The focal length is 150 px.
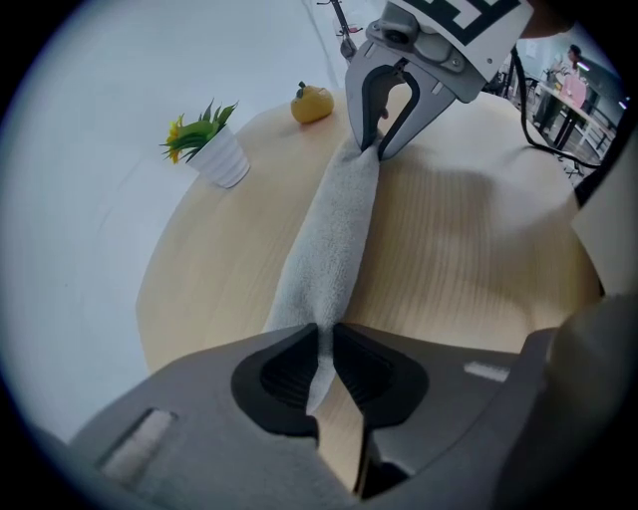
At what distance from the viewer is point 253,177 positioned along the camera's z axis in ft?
0.828

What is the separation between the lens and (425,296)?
0.098m

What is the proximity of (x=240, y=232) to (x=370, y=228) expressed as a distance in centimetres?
17.3

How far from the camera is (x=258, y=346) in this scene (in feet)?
0.225

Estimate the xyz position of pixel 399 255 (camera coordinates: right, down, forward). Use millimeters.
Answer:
(65, 3, 116)

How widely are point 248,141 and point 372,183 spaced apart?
44.3 centimetres

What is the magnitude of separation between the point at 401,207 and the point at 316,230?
85 mm

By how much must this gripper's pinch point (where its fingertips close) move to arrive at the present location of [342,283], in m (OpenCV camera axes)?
(0.010, -0.028, 0.011)

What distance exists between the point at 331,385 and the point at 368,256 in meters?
0.119

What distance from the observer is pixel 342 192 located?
149 mm

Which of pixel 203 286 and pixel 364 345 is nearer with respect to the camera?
pixel 364 345

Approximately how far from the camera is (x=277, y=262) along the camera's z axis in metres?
0.155

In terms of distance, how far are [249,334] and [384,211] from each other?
0.595ft

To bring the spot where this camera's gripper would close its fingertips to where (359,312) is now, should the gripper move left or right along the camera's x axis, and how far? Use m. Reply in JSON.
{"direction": "right", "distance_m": 0.022}

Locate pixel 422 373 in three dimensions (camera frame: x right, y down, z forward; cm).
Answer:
(3.9, 4.7, 4.2)

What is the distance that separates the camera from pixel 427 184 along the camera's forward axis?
130 millimetres

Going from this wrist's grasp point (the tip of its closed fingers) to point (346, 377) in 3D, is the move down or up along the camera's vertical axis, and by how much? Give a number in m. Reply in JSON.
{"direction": "down", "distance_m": 0.039}

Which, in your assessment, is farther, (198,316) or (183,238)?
(183,238)

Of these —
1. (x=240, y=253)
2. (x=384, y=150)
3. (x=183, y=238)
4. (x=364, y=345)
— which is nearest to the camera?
(x=364, y=345)

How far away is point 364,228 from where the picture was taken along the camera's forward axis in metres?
0.135

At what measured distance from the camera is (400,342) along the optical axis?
0.236ft

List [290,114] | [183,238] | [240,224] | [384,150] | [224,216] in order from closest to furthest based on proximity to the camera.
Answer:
1. [384,150]
2. [240,224]
3. [224,216]
4. [183,238]
5. [290,114]

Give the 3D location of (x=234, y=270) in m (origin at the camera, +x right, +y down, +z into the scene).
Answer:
(-0.109, 0.023, 0.174)

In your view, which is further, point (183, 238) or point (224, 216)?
point (183, 238)

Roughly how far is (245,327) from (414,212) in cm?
20.2

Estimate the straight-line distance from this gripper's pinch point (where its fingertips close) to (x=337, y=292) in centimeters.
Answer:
2.3

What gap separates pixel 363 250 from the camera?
0.129m
